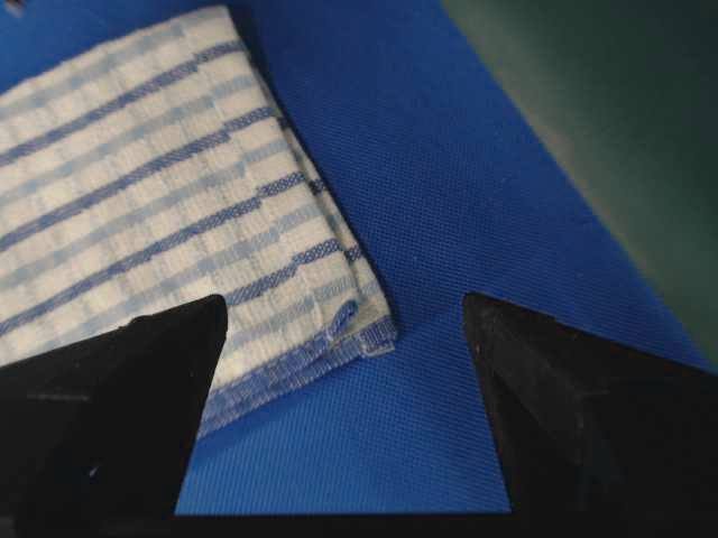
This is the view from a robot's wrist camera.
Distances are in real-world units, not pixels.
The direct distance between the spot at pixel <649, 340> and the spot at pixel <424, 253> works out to 7.8 centimetres.
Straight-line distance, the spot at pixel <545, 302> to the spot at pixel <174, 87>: 14.9 centimetres.
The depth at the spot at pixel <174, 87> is 25.8 centimetres.
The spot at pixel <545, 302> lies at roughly 24.1 centimetres from the camera.
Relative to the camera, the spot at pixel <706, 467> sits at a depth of 7.7 centimetres.
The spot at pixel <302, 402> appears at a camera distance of 22.8 centimetres.
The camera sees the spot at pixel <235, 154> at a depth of 25.2 centimetres.
